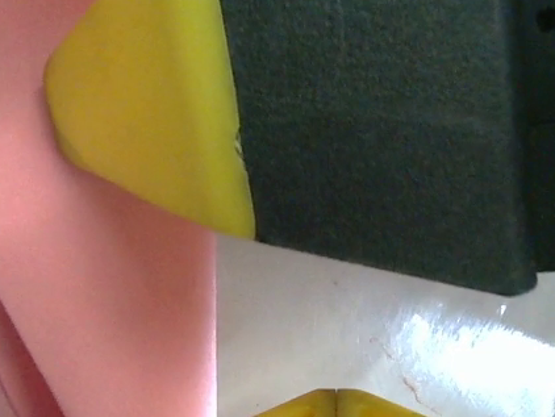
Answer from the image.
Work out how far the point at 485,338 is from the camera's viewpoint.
189 millimetres

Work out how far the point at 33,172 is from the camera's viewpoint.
82 millimetres

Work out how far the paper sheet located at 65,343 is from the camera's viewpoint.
87 millimetres

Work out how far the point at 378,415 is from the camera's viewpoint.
78 millimetres

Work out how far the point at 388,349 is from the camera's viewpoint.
147 millimetres

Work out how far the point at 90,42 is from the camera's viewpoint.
67 millimetres

